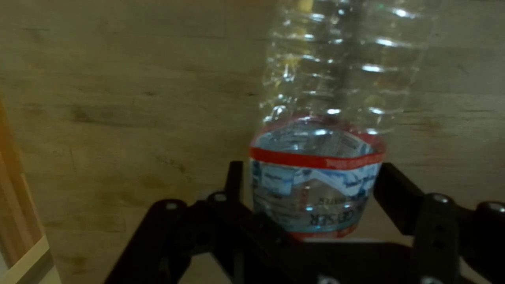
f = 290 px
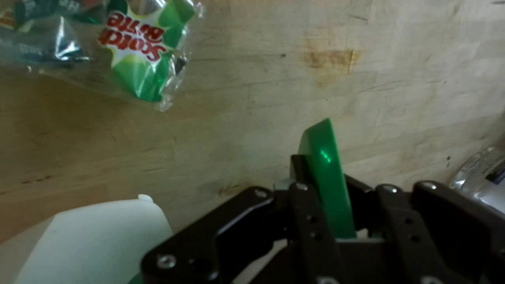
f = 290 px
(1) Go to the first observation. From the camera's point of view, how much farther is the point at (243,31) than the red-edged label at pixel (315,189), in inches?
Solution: Around 1.4 inches, I think.
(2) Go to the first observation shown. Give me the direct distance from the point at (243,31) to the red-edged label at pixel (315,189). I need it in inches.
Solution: About 3.6 inches.
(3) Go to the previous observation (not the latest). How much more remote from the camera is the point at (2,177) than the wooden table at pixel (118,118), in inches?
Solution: It's 44.3 inches deeper.
